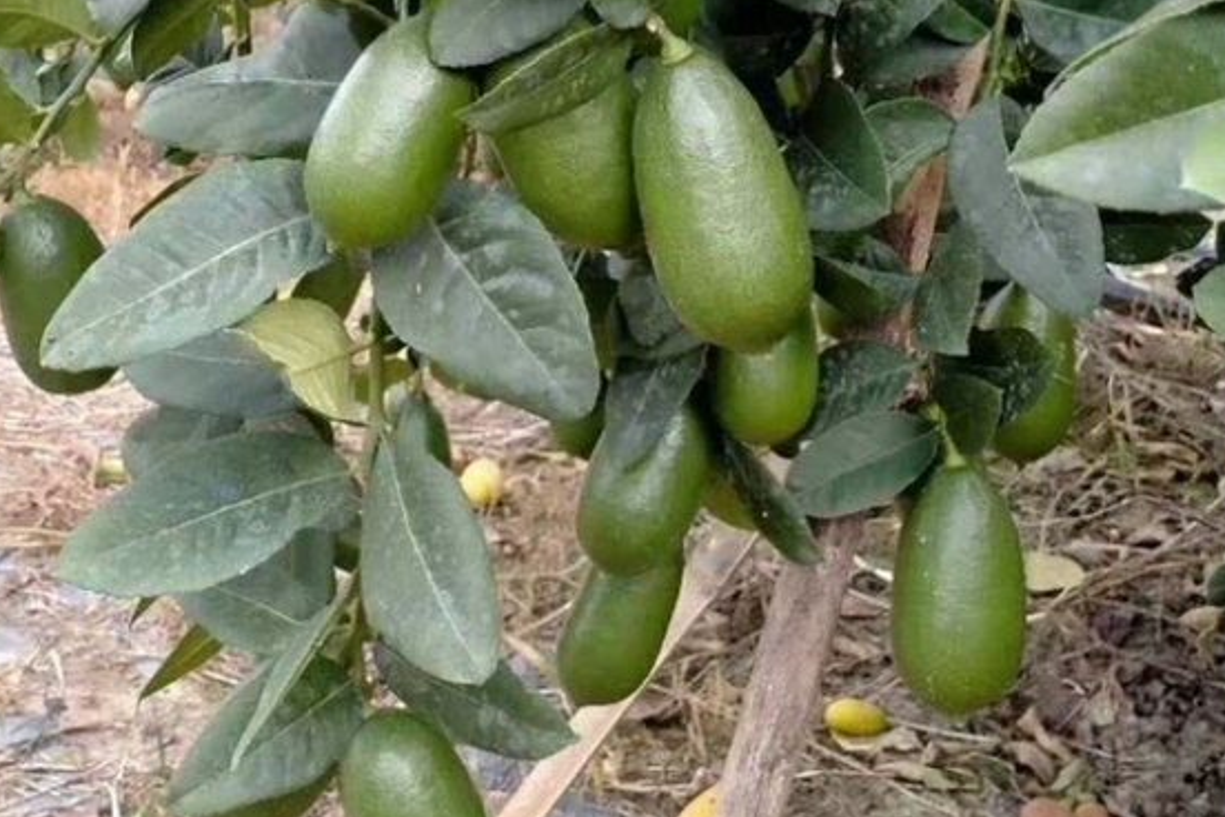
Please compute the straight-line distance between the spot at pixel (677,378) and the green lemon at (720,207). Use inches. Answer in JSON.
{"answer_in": 5.0}
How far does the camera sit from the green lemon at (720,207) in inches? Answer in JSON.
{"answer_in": 22.6}
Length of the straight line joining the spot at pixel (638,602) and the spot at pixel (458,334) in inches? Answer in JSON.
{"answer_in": 6.8}
